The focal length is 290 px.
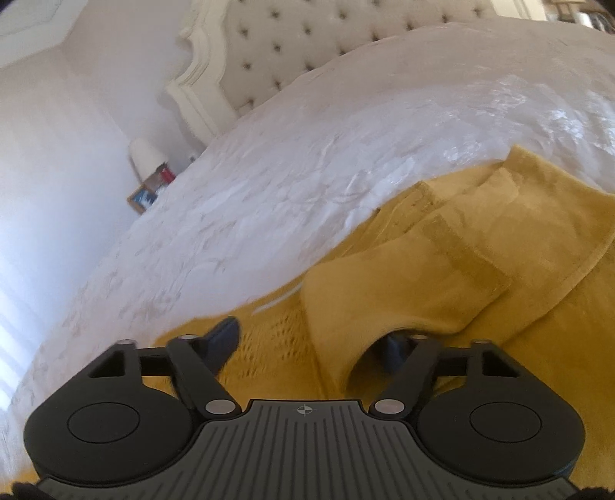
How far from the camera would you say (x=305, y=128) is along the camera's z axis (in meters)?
0.607

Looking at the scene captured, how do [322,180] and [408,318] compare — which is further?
[322,180]

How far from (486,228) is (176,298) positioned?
298mm

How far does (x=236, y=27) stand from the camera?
2.960 ft

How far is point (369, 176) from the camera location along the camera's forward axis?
28.7 cm

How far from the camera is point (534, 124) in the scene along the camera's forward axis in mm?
207

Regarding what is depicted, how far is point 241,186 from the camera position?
1.610ft

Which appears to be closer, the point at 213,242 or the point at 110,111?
the point at 213,242

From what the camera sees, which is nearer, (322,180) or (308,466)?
(308,466)

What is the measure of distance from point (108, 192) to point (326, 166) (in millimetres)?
1483

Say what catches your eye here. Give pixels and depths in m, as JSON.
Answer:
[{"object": "white bedspread", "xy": [307, 162], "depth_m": 0.418}, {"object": "mustard-yellow knit garment", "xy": [480, 315], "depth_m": 0.112}]

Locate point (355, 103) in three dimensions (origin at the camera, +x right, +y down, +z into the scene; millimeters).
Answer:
(114, -339, 566)

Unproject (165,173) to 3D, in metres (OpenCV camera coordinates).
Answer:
(-0.681, -0.403, 1.239)

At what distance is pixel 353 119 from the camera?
48.5 cm

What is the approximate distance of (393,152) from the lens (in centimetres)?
30.7

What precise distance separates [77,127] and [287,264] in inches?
68.82

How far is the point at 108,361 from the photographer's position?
7.4 centimetres

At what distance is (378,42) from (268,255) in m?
0.893
